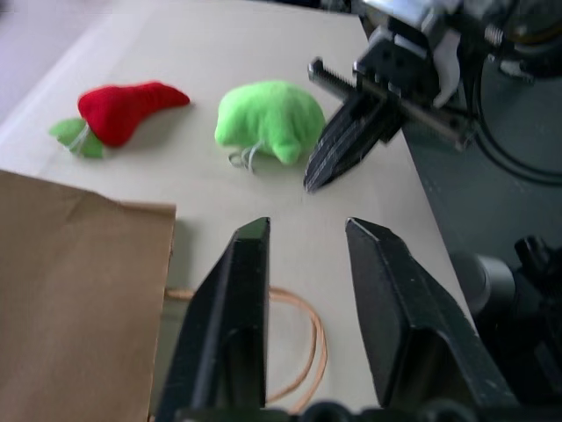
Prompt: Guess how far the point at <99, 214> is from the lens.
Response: 221 millimeters

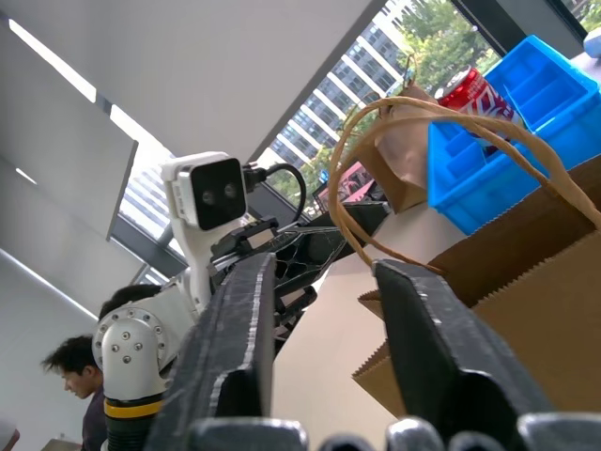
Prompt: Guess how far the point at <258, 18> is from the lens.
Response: 962 millimeters

